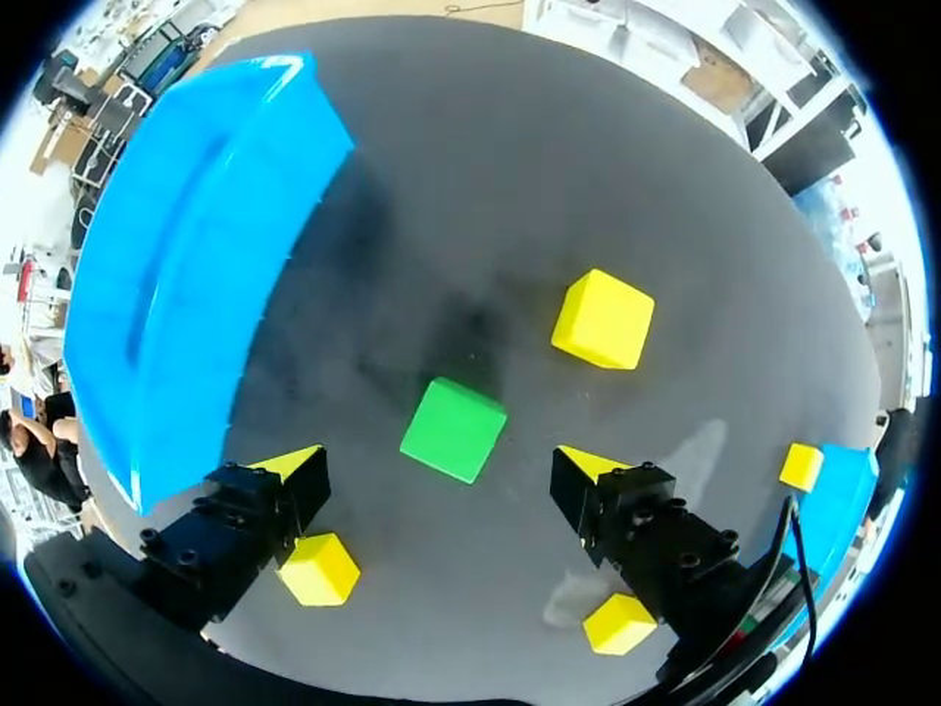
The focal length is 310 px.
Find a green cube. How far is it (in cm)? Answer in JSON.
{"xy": [455, 428], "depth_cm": 10.3}
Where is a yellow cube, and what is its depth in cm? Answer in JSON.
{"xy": [319, 569], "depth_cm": 10.8}
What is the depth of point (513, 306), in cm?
13.2
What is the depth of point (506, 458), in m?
0.129
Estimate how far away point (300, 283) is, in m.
0.141
